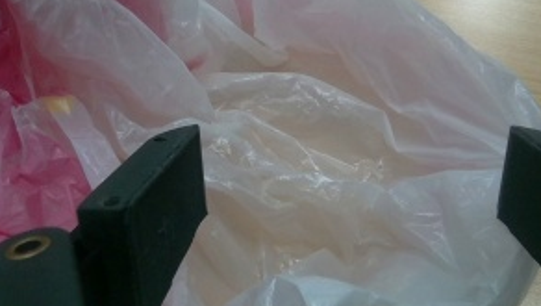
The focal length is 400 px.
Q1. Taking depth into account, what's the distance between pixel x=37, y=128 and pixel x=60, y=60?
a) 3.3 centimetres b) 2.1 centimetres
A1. b

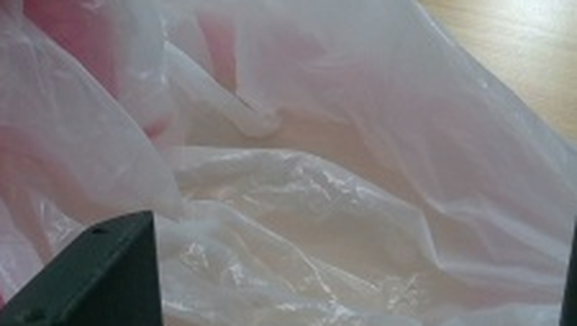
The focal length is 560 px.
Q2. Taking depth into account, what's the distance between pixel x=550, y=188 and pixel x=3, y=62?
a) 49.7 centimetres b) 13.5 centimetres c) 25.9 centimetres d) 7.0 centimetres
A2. b

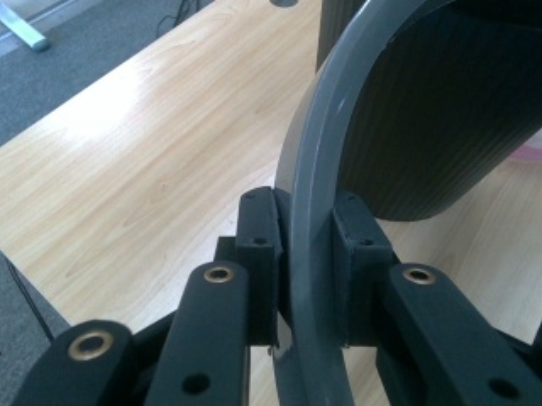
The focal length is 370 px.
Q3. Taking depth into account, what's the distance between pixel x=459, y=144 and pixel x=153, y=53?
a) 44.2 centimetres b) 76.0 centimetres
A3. a

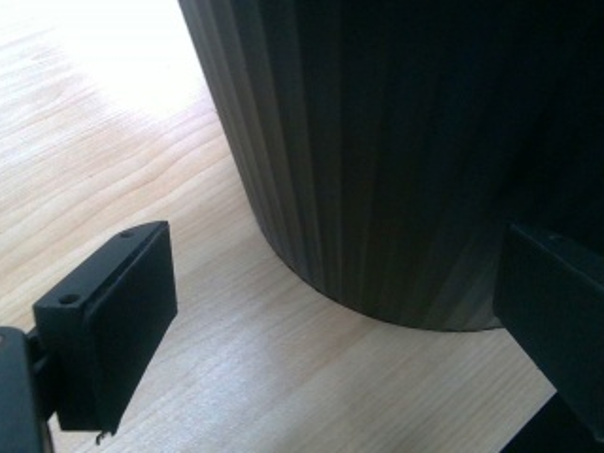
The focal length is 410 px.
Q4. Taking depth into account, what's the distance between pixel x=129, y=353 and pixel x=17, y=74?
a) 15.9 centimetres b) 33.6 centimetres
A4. b

